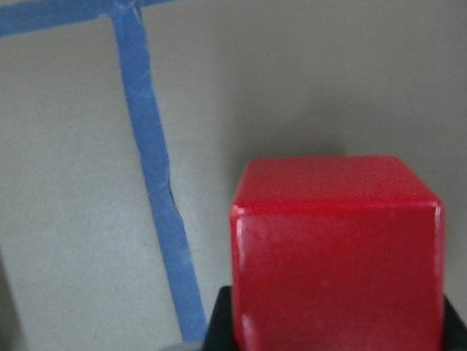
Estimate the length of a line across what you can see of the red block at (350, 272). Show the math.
Real size ≈ 4.9 cm
Edge pixels: (232, 272), (442, 272)
Size in pixels = 442 − 232 = 210 px
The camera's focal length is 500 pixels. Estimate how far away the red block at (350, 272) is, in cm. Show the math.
Distance from the camera = focal length × real size / size in pixels = 500 × 4.9 / 210 = 11.7 cm
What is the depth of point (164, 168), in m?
0.171
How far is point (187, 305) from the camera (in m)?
0.179
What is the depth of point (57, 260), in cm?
17.5
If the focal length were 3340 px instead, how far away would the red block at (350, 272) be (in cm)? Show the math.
Distance from the camera = focal length × real size / size in pixels = 3340 × 4.9 / 210 = 77.9 cm
